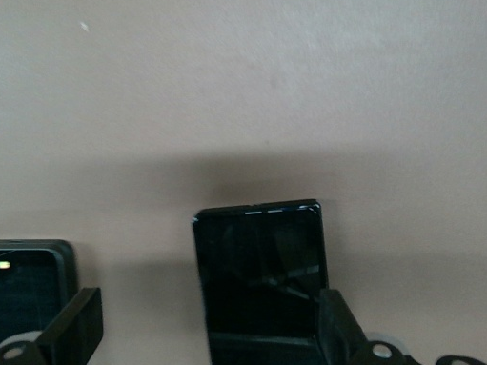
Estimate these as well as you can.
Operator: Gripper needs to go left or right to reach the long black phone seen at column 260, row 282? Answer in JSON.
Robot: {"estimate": "right"}
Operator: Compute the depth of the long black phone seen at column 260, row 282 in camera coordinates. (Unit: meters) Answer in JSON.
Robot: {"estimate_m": 0.202}
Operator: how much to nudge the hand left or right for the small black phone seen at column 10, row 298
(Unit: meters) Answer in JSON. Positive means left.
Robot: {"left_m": 0.121}
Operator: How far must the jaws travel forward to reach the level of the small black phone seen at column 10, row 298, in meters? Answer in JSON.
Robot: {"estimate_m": 0.049}
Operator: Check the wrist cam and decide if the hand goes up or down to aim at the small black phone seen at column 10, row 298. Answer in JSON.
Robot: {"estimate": "down"}
